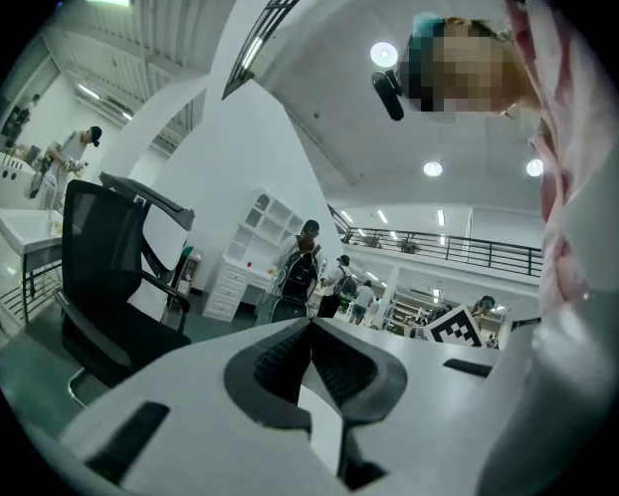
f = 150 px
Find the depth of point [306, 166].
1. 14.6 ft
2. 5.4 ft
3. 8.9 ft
3. 8.9 ft
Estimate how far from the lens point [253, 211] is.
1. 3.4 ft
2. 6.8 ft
2. 6.8 ft
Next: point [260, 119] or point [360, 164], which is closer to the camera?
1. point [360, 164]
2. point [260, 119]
2. point [260, 119]
